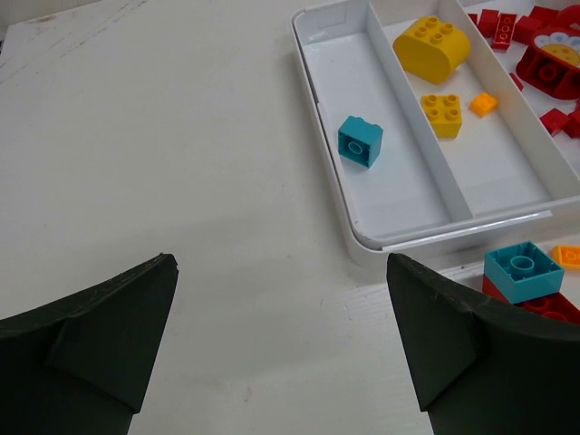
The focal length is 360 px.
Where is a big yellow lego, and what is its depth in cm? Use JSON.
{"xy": [441, 109], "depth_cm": 30.1}
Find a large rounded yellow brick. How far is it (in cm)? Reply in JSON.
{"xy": [431, 47], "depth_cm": 31.1}
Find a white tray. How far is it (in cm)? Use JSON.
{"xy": [462, 192], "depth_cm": 25.2}
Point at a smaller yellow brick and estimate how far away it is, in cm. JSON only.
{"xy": [484, 103], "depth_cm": 30.8}
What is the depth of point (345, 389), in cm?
24.1
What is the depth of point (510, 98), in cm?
29.6
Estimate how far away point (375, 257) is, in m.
0.249
